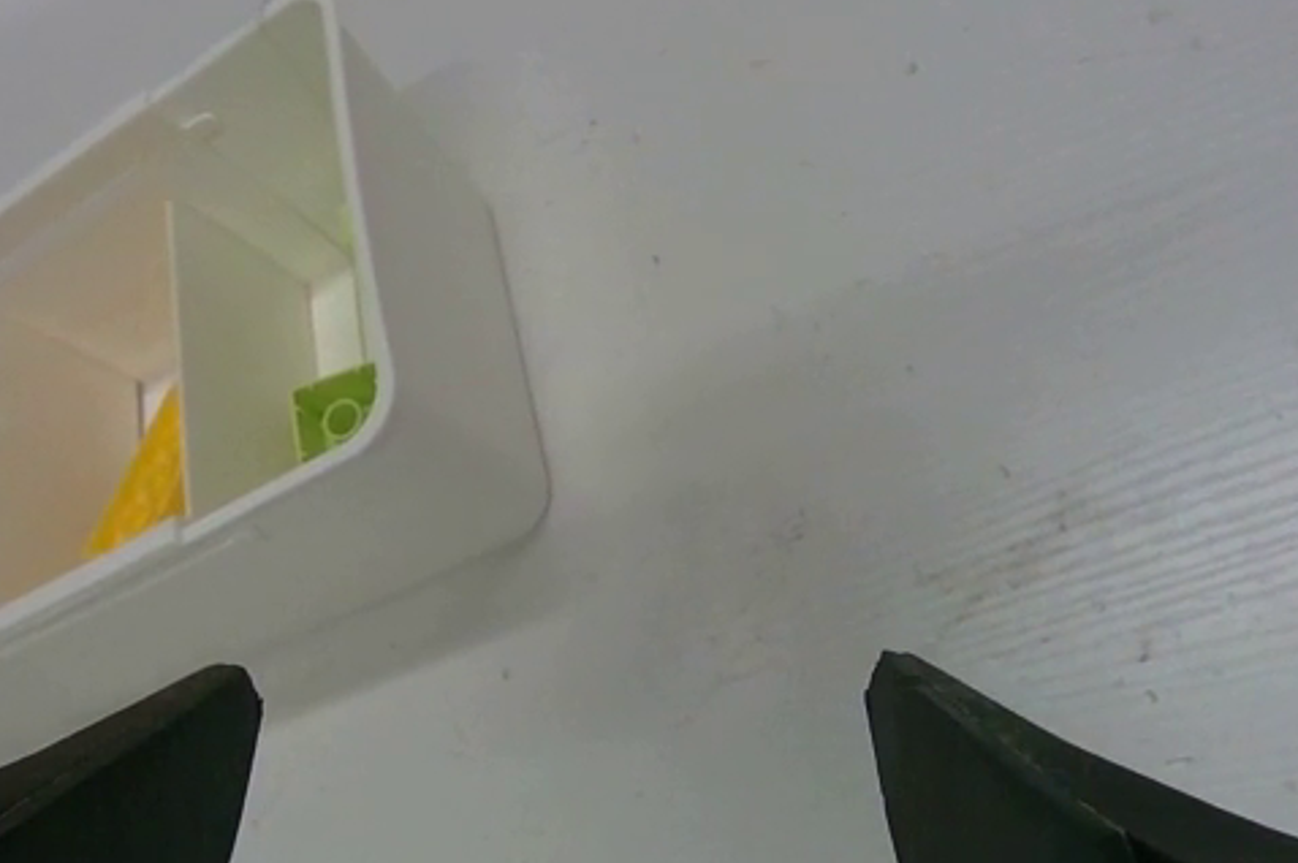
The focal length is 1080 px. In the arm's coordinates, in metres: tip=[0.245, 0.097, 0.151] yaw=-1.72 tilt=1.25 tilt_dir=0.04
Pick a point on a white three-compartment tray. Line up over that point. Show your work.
White three-compartment tray: pixel (262, 232)
Where the gripper would land: (846, 774)
Error right in the image ≈ -0.167 m
Error up in the image ≈ 0.183 m
Image right, in the arm's axes = (cos(yaw), sin(yaw)) = (cos(-1.72), sin(-1.72)) = (-0.149, -0.989)
Image up, in the arm's axes = (-sin(yaw), cos(yaw)) = (0.989, -0.149)
Move = error right * image right + error up * image up = -0.167 * (-0.149, -0.989) + 0.183 * (0.989, -0.149) = (0.206, 0.138) m
Goal = tip + move = (0.245, 0.097) + (0.206, 0.138) = (0.451, 0.235) m
Distance to move = sqrt(0.206^2 + 0.138^2) = 0.248 m
Lined up before the move (within 0.02 m)? 0.248 >= 0.02, so no
